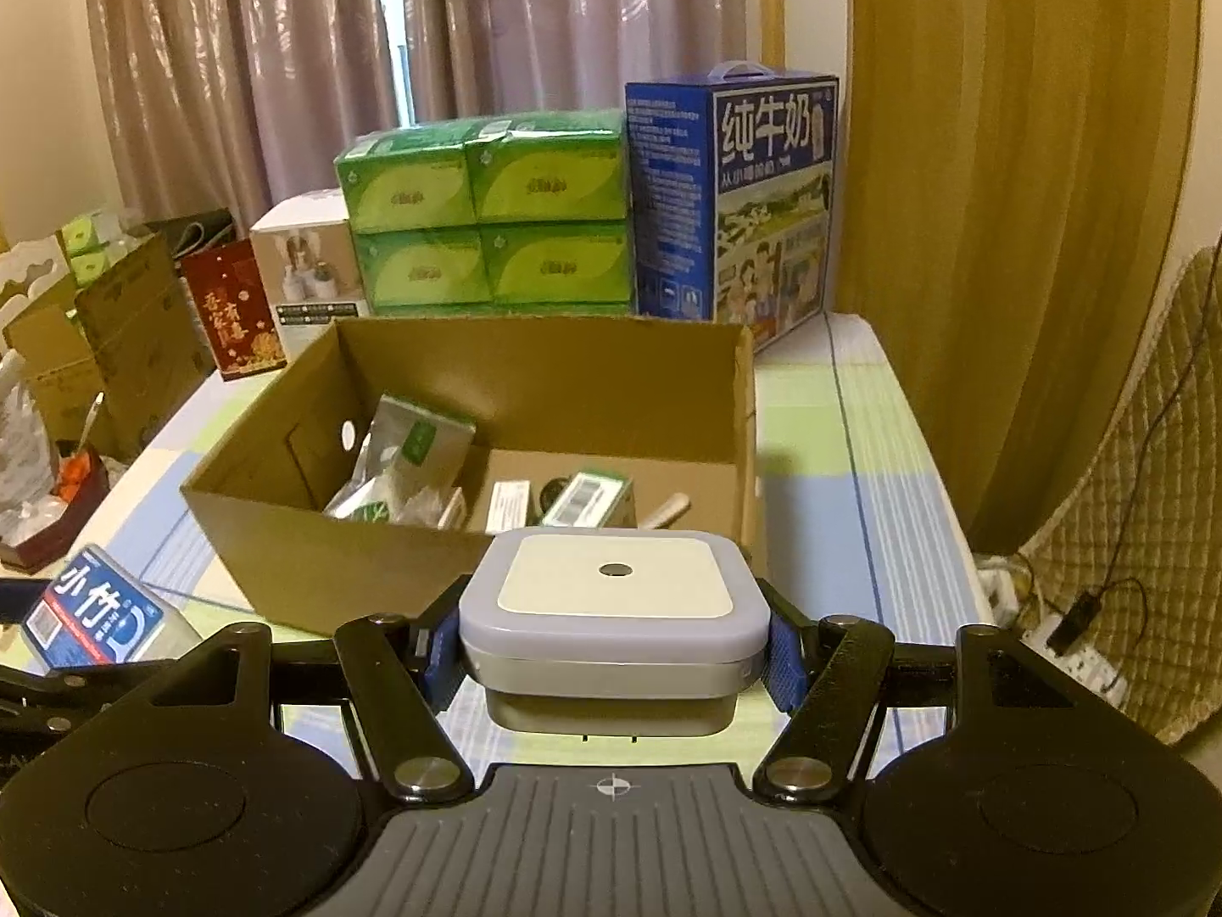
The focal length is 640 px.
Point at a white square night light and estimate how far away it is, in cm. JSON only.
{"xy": [615, 607], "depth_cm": 10.4}
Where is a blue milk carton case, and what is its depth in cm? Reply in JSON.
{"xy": [733, 200], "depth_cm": 50.6}
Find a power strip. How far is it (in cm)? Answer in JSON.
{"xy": [1079, 657], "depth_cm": 55.9}
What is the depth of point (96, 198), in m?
1.401
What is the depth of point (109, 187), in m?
1.394
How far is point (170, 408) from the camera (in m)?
1.188
